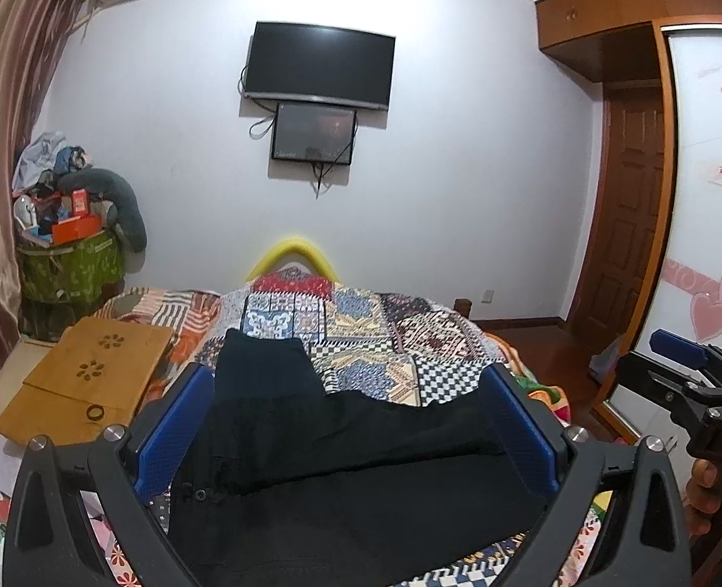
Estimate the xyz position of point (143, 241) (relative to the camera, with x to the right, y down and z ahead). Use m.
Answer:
(-1.150, -0.260, 1.393)

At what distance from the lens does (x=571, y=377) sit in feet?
5.25

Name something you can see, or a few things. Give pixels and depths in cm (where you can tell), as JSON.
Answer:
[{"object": "cluttered green bin", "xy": [65, 263]}, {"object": "wooden lap desk", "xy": [91, 377], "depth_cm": 50.8}, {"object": "patchwork quilt", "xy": [376, 335], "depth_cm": 82.8}]

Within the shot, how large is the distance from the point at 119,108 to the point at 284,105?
94.9cm

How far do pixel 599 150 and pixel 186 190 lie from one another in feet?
9.18

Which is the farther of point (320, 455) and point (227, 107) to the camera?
point (227, 107)

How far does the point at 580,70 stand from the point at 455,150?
1.35 metres

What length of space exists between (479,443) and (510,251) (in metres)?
1.79

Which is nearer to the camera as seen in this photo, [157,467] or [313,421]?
[157,467]

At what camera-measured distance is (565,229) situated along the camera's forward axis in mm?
1993

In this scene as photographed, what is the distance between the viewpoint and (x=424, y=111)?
1.49 m

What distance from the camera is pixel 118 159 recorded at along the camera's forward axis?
48.40 inches

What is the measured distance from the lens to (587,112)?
1.67 m

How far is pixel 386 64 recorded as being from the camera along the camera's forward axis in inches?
51.28

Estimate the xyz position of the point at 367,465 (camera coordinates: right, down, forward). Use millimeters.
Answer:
(10, 225, 373)

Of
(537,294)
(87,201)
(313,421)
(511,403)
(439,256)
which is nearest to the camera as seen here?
(511,403)

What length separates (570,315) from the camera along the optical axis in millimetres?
2165

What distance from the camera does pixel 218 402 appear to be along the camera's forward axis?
523mm
